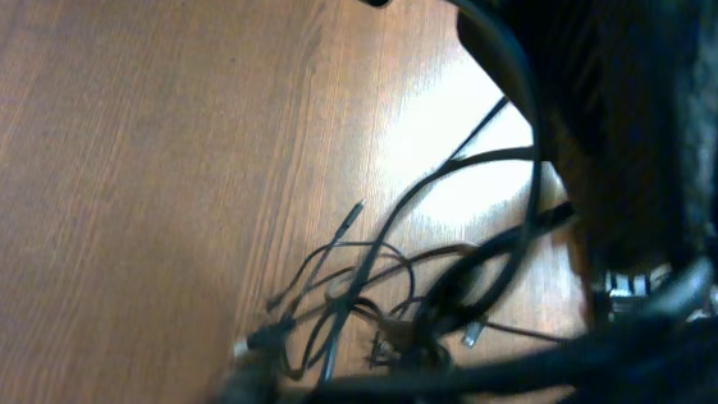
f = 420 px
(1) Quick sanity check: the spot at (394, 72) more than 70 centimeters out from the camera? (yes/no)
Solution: No
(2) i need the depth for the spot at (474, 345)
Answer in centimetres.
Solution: Approximately 40.1 centimeters
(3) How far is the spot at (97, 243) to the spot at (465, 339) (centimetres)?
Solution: Approximately 35.2 centimeters
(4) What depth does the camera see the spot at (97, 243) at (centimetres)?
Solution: Approximately 36.7 centimeters
